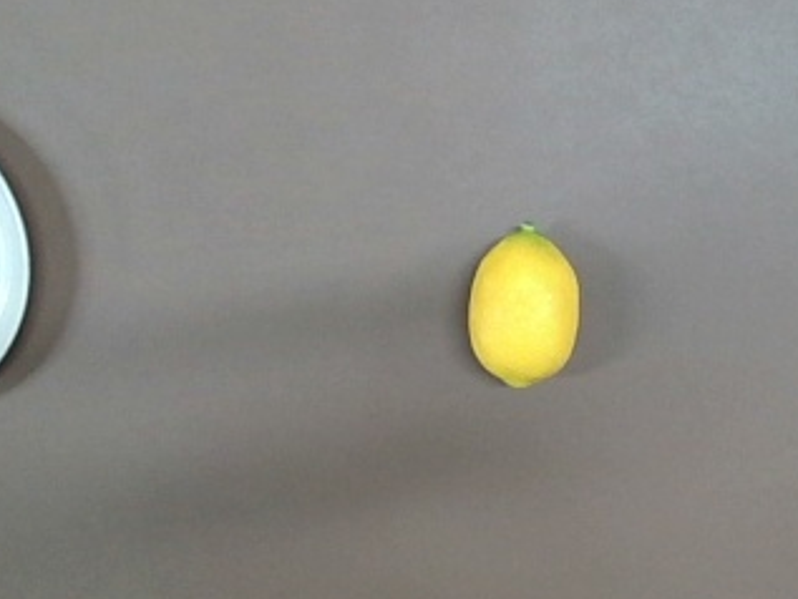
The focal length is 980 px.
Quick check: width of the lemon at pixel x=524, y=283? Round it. About 6 cm, judging by the image.
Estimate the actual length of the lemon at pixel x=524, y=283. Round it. About 9 cm, I think.
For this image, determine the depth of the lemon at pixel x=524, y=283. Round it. Approximately 53 cm.
